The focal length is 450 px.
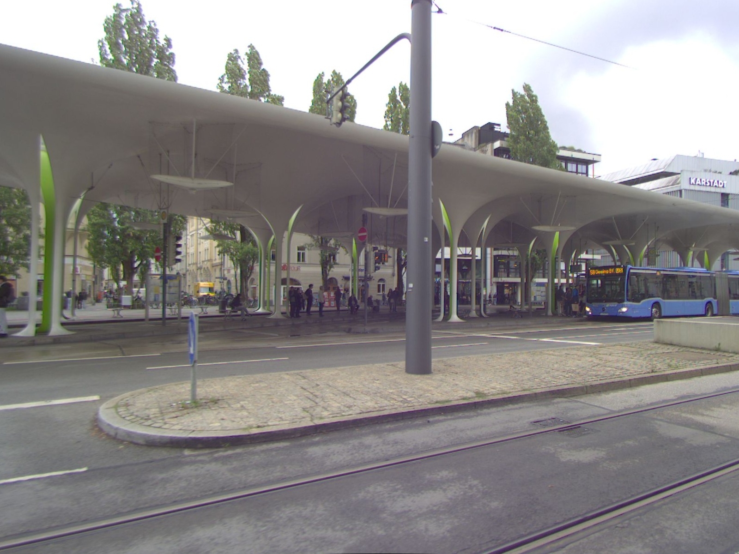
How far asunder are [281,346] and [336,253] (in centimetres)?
4420

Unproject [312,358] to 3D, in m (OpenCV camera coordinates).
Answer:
(-1.12, 1.55, 9.01)

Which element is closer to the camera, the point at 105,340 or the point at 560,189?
the point at 105,340

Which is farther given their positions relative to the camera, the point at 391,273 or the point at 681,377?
the point at 391,273

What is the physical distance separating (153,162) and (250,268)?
27.5m

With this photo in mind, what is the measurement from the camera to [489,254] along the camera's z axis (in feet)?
206

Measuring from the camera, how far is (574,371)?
706 cm

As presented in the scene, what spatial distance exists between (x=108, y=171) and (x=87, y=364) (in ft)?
52.9

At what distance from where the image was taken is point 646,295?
24.2 meters

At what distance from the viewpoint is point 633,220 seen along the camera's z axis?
32.2 meters

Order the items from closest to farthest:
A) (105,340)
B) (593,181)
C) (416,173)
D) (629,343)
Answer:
(416,173) → (629,343) → (105,340) → (593,181)

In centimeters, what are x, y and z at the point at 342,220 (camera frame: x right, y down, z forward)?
(-232, -472, 3994)

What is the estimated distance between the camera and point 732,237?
40946mm

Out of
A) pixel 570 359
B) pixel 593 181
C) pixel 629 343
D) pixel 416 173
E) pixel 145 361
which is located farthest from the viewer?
pixel 593 181

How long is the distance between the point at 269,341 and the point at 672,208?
26682mm

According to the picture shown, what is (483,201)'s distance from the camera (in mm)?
26188

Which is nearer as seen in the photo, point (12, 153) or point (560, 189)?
point (12, 153)

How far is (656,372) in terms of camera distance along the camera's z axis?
7417mm

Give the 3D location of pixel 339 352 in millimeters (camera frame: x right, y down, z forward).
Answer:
(-662, 1616, 10065)

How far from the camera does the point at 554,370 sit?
7174mm

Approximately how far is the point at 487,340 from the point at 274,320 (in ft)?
37.8

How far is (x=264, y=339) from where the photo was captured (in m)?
14.1

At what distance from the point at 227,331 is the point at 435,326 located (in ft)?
26.9
